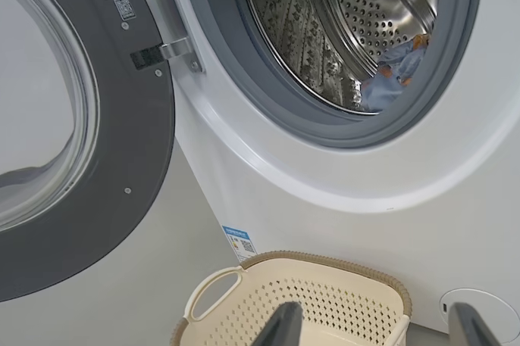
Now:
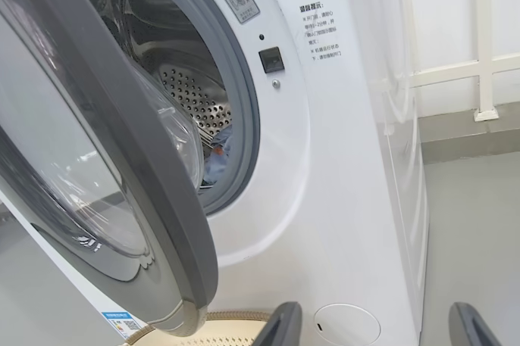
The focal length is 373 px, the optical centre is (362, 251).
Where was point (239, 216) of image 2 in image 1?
[396, 157]
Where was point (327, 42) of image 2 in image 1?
out of view
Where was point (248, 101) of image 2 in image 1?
[465, 10]
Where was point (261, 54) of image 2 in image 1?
out of view
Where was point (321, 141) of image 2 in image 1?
out of view
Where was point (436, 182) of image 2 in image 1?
out of view
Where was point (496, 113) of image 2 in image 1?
out of view
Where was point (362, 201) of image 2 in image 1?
out of view
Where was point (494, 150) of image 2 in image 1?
out of view
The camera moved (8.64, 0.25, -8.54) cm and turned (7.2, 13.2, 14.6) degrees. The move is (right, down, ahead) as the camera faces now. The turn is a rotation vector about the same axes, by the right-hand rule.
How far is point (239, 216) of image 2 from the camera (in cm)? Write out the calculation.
In image 1: (396, 157)
Lens distortion: small
Without the rotation = (396, 157) rotated by (-7.2, -13.2, -14.6) degrees = (292, 210)
Shift in x = 292 - 239 = 53 px
Pixels from centre = 292 - 362 = -70 px
Depth = (focal length · move right - pixels from centre · move ahead) / shift = (373 · 8.64 - (-70) · (-8.54)) / 53 = (3222.72 - 597.8) / 53 = 2624.92 / 53 = 49.5 cm
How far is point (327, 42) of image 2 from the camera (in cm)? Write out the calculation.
In image 1: out of view, so can't triangulate
Estimated depth ≈ 33.1 cm
